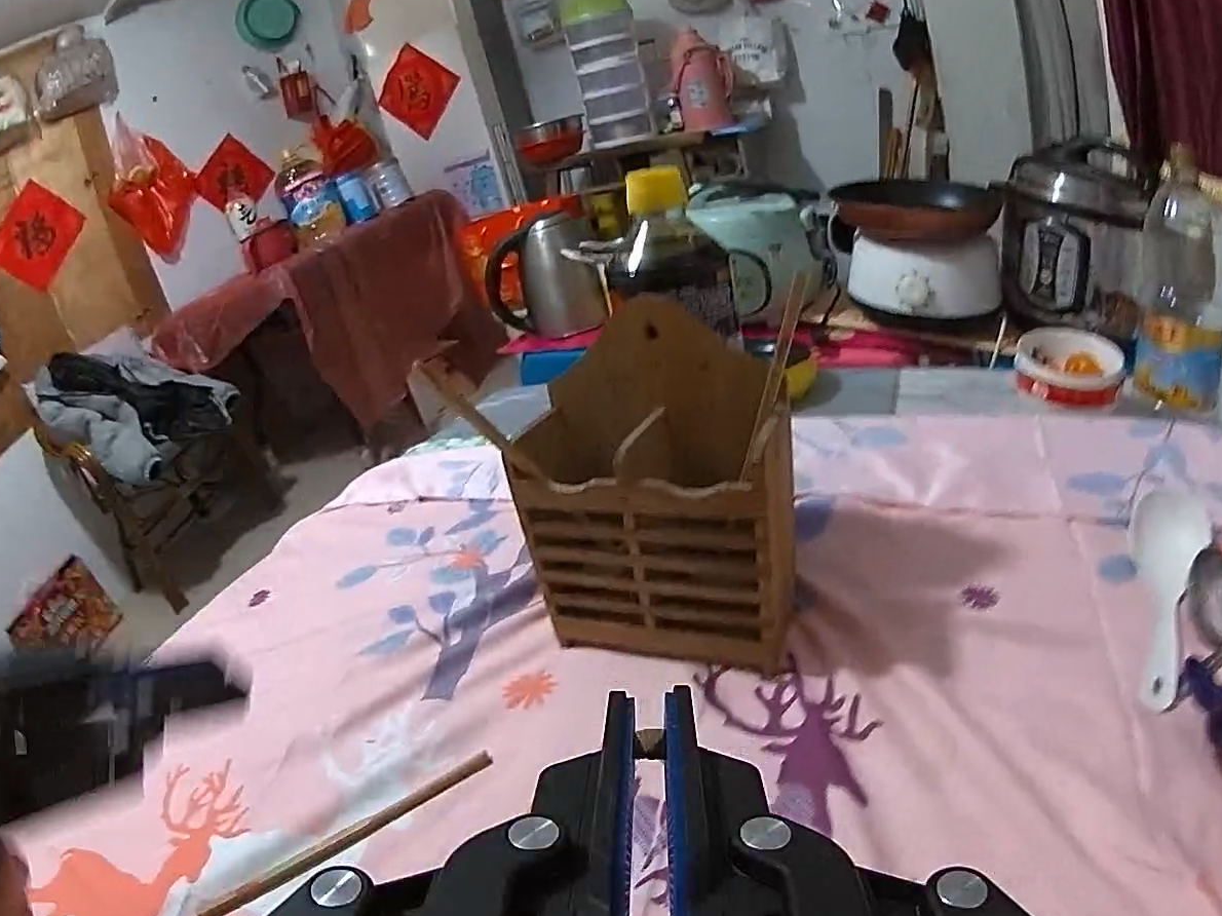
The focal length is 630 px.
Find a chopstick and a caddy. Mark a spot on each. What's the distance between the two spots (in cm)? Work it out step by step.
Chopstick: pixel (349, 836), depth: about 28.9 cm
Caddy: pixel (663, 520), depth: about 32.1 cm
Gap across the image: about 24.1 cm
Depth gap = 32.1 - 28.9 = 3.2 cm
Total distance = sqrt(gap across the image^2 + depth gap^2) = sqrt(24.1^2 + 3.2^2) = 24.3 cm
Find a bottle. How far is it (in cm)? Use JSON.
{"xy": [666, 247], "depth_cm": 32.2}
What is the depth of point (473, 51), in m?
1.793
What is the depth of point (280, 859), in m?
0.276
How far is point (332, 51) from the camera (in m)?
2.046
